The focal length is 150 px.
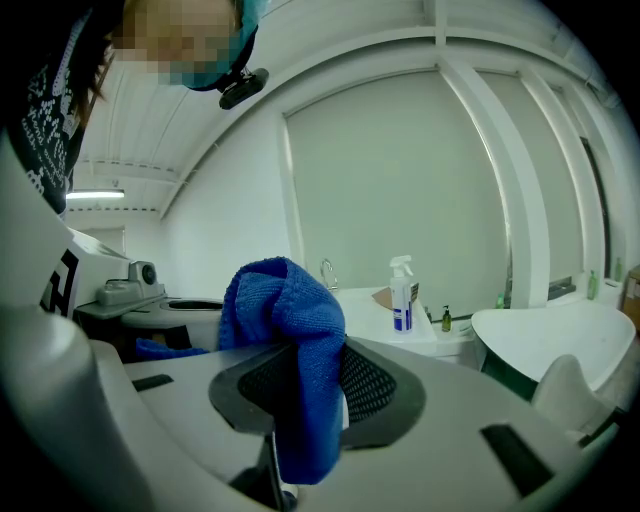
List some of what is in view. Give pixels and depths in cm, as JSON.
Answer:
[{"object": "cloth", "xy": [285, 309], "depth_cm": 7.8}]

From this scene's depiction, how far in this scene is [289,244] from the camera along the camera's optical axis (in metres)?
1.086

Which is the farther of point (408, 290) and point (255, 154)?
point (255, 154)

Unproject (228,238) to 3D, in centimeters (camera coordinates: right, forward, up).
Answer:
(-95.1, 141.3, 23.8)

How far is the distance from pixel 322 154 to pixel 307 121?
430mm

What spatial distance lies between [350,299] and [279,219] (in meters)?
0.767

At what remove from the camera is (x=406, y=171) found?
83.8cm

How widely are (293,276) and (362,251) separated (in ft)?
3.270

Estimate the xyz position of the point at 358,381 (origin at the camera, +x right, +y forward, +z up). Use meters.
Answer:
(0.021, 0.069, -0.066)

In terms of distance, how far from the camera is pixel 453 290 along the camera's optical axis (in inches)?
31.79

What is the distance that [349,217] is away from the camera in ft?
3.403

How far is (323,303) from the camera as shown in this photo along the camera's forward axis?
8.9cm

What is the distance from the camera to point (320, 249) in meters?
1.154

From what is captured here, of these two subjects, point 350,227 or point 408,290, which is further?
point 350,227

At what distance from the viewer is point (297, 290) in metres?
0.081

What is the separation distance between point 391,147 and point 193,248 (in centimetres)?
267.8

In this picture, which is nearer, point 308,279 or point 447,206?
point 308,279

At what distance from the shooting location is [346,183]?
101.2cm
